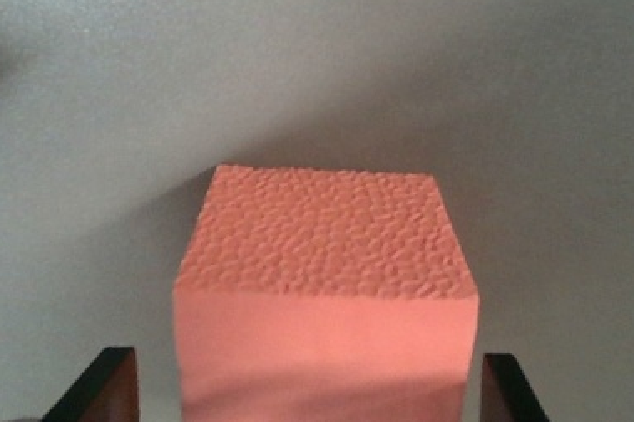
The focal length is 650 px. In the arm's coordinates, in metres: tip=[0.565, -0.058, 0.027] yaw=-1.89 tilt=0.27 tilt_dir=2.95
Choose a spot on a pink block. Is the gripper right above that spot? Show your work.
Pink block: at (328, 297)
Going straight down, the gripper lands at: (309, 391)
Offset right in the image ≈ 0.006 m
Offset up in the image ≈ 0.044 m
Image right, in the arm's axes = (cos(yaw), sin(yaw)) = (cos(-1.89), sin(-1.89)) = (-0.314, -0.949)
Image up, in the arm's axes = (-sin(yaw), cos(yaw)) = (0.949, -0.314)
Move = offset right · image right + offset up · image up = 0.006 · (-0.314, -0.949) + 0.044 · (0.949, -0.314) = (0.040, -0.020) m
Goal = tip + move = (0.565, -0.058) + (0.040, -0.020) = (0.605, -0.078) m
Length of the move = √(0.040² + (-0.020)²) = 0.045 m
Lined up (within 0.02 m)? 0.045 ≥ 0.02, so no
